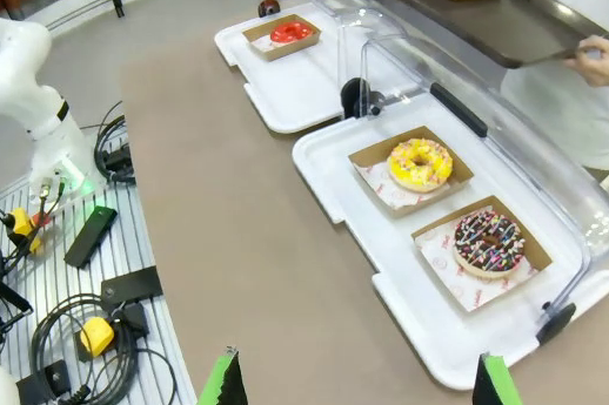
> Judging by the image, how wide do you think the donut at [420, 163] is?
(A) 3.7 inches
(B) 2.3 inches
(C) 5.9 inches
(A) 3.7 inches
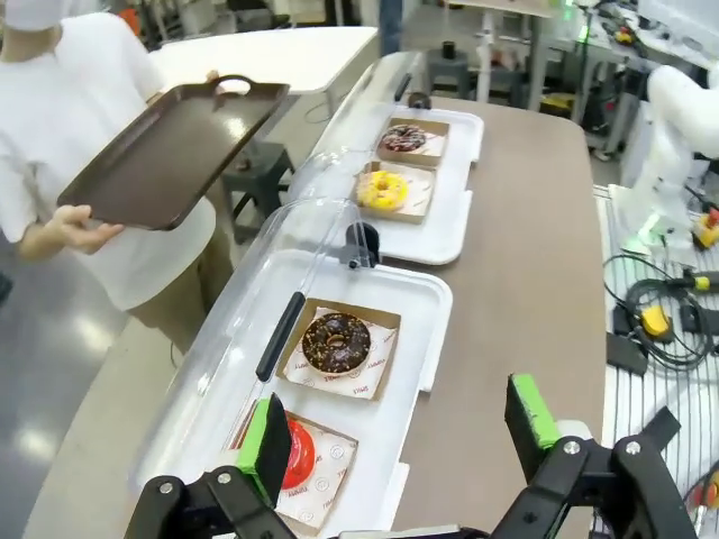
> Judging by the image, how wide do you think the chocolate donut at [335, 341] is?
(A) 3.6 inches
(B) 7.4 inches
(A) 3.6 inches
